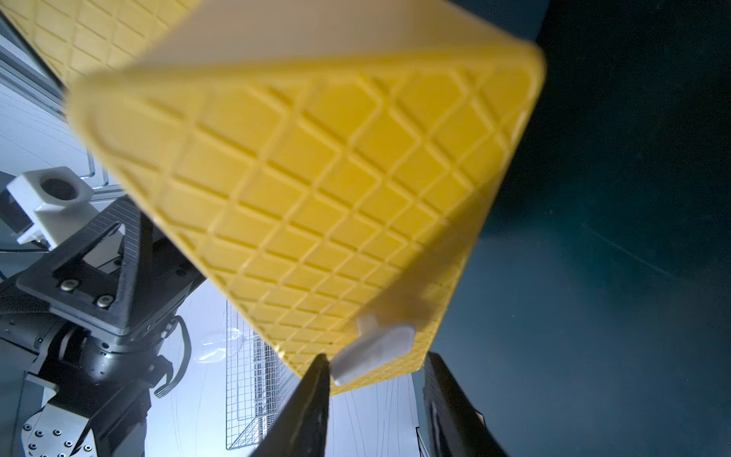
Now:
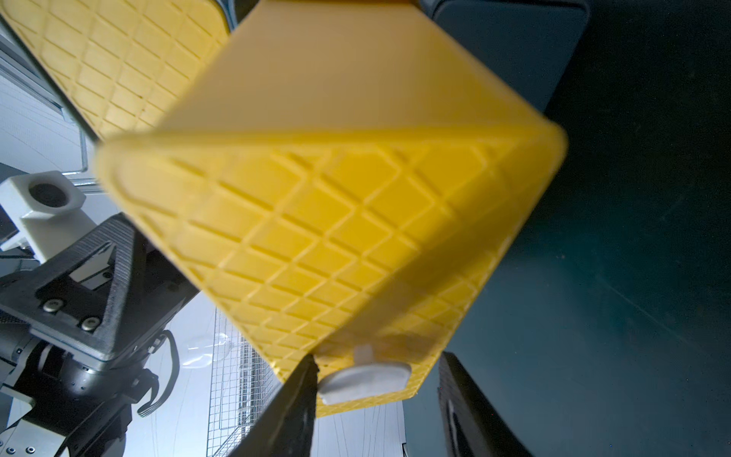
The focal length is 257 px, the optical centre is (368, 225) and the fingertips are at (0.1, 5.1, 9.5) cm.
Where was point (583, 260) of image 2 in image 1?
[569, 211]
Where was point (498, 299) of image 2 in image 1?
[494, 263]
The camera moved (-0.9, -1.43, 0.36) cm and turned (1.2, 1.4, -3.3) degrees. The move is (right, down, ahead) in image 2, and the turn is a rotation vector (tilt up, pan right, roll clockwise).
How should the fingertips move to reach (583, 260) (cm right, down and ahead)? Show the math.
In image 1: (569, 211)
Lens distortion: small, but non-square pixels can throw off triangulation
Depth by eye ≈ 12.7 cm
Right of the camera = (x − centre x) × depth / focal length = (583 − 368) × 12.7 / 257 = 10.6 cm
Down from the camera = (y − centre y) × depth / focal length = (260 − 225) × 12.7 / 257 = 1.7 cm
From the fingertips = (right, down, depth) − fingertips = (10.6, 1.7, 12.7) − (0.1, 5.1, 9.5) = (10.5, -3.4, 3.2) cm
Is that point where the fingertips would close? no
